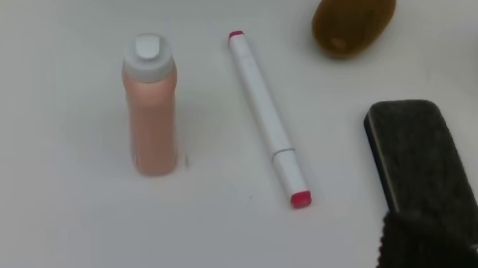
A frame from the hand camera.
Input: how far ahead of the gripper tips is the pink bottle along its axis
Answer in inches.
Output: 9.1 inches
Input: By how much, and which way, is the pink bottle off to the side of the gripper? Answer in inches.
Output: 0.5 inches to the left
